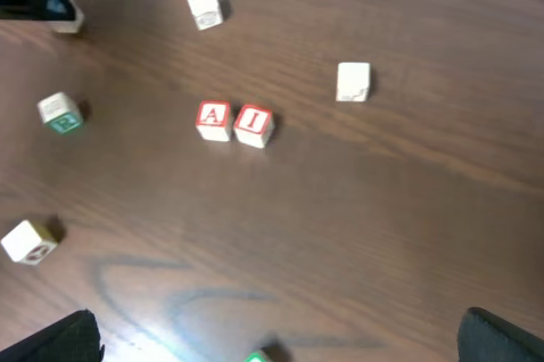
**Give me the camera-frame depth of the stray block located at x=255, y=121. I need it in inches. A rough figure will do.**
15 in

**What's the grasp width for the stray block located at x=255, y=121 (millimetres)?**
37 mm

